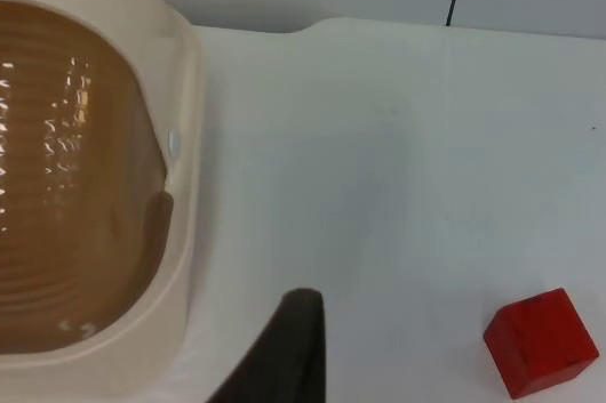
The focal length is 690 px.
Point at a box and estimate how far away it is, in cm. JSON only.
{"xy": [180, 142], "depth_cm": 40.1}
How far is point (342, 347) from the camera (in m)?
0.49
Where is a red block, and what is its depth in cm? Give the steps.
Pixel: (540, 343)
Edge pixels: (494, 362), (582, 322)
Span in pixels = sqrt((582 - 494)^2 + (362 - 322)^2) = 97 px
Actual span: about 6.9 cm
Depth = focal length * actual span / span in pixels = 690 * 6.9 / 97 = 49.1 cm
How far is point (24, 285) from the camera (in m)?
0.33
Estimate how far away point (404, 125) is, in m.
0.62
